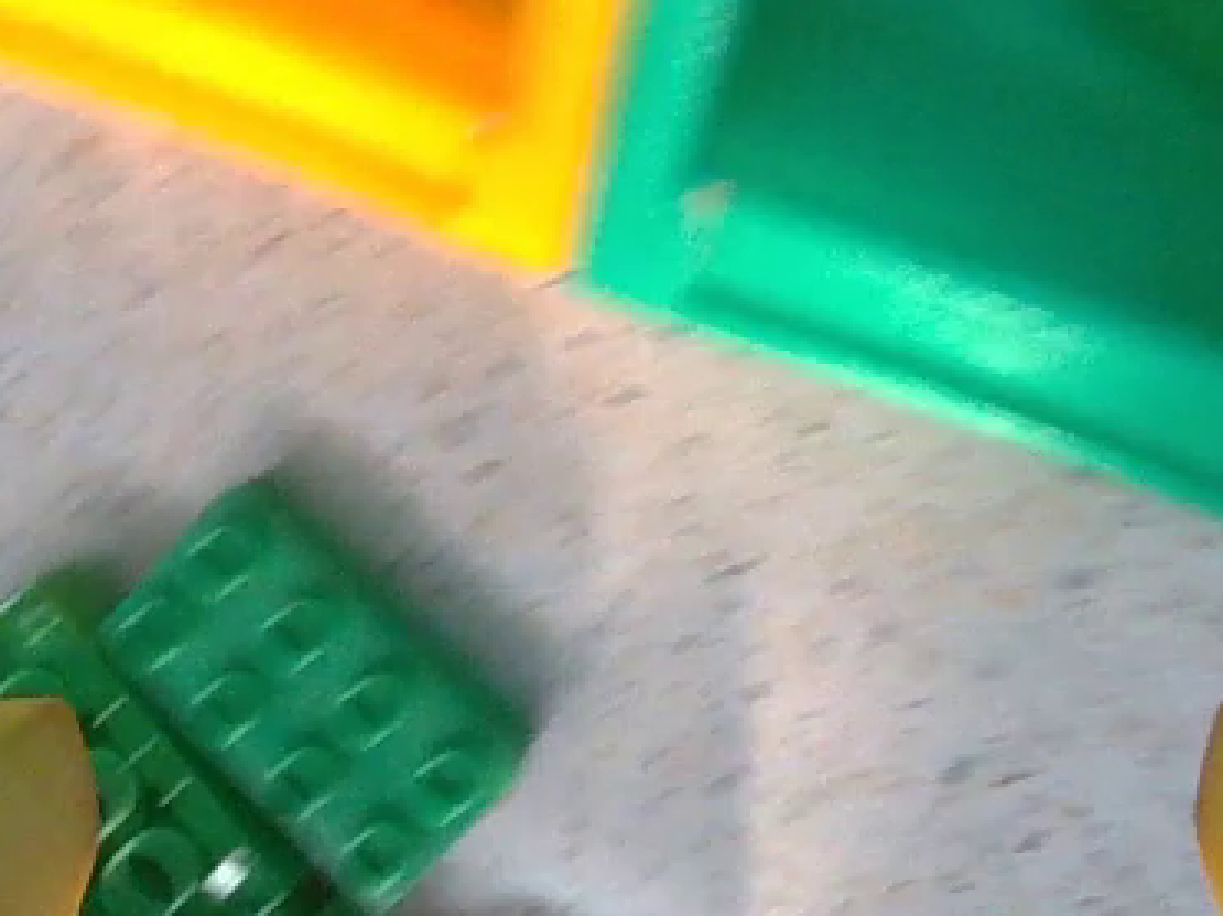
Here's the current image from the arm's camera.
the green lego at column 342, row 719 measured width:
3.8 centimetres
the green lego at column 342, row 719 len:
6.1 centimetres
